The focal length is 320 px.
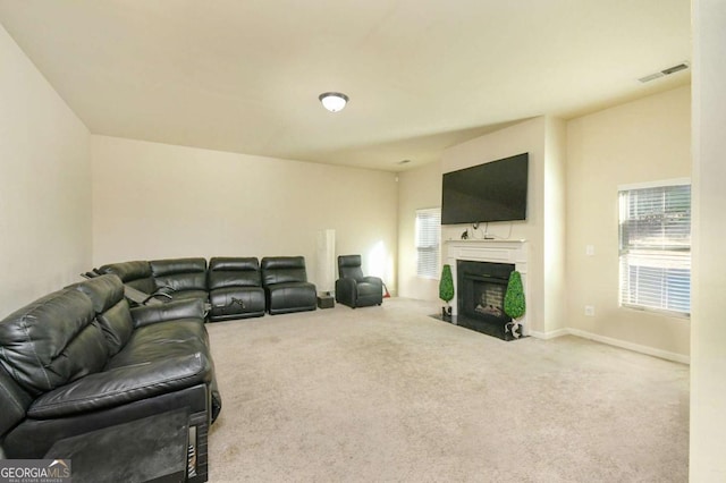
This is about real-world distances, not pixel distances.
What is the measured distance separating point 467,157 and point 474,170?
13.0 inches

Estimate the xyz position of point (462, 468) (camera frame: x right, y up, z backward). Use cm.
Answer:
(53, -120, -169)

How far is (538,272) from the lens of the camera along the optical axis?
4000 mm

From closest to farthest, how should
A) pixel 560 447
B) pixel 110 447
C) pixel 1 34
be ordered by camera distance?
pixel 110 447, pixel 560 447, pixel 1 34

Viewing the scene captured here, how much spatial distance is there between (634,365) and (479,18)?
341cm

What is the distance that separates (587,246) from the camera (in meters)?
3.95

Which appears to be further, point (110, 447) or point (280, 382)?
point (280, 382)

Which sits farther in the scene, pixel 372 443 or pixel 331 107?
pixel 331 107

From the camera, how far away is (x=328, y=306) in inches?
224

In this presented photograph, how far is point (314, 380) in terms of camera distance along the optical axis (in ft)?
9.00

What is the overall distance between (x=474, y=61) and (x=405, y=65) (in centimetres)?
58

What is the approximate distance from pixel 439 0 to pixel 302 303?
14.7 ft

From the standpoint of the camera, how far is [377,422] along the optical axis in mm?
2115

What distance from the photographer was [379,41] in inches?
94.1

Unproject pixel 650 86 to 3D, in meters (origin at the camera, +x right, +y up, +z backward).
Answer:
(2.86, 1.54, -3.18)

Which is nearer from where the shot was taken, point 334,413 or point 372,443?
point 372,443

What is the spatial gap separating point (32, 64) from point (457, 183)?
16.0 feet

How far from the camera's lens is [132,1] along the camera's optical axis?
1.97 metres

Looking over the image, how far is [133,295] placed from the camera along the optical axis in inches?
141

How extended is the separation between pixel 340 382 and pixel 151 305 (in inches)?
79.5

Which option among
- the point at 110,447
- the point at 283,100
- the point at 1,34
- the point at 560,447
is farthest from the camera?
the point at 283,100

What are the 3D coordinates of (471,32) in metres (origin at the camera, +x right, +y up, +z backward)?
(0.78, 1.50, -2.28)

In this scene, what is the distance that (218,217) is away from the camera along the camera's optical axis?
5.59 m
